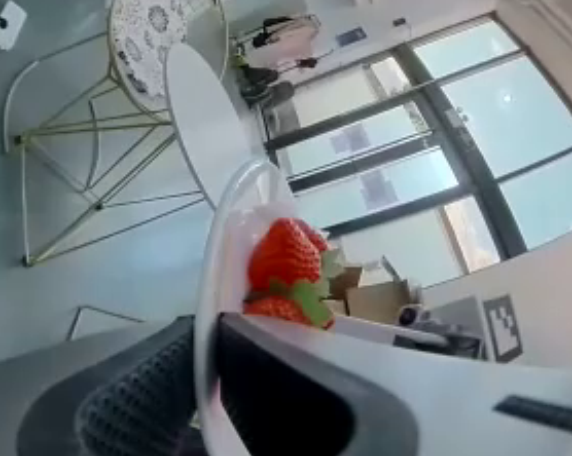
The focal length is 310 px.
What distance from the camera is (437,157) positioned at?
4.09 metres

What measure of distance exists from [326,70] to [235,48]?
1530 millimetres

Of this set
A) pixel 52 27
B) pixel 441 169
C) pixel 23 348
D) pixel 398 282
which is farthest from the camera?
pixel 441 169

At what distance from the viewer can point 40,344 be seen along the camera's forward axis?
28.44 inches

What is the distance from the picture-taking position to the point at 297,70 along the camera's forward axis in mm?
4534

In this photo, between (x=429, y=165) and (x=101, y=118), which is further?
(x=429, y=165)

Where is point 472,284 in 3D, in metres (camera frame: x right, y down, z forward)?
(2.055, 0.664, 3.395)

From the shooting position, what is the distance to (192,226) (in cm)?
189.0

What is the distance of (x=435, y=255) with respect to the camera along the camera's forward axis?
385.6 centimetres

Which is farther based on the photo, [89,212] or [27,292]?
[89,212]

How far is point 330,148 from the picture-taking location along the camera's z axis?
14.696ft

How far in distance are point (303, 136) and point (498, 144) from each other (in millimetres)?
2724

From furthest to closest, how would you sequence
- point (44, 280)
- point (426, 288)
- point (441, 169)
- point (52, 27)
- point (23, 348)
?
point (441, 169) → point (426, 288) → point (52, 27) → point (44, 280) → point (23, 348)

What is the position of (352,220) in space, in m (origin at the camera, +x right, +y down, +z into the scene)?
(0.875, -0.084, 4.175)

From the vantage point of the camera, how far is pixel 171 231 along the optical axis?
163.0 cm

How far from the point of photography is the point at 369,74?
15.105 ft

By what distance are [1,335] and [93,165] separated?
0.75 meters

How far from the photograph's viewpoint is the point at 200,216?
2034 mm

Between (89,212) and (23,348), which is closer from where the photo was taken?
(23,348)

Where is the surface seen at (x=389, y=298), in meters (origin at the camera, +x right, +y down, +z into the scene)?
(0.964, 0.664, 2.961)

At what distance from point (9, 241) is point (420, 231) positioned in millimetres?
4110

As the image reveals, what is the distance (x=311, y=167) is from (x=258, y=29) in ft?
8.02

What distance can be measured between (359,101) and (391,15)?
1.66 metres
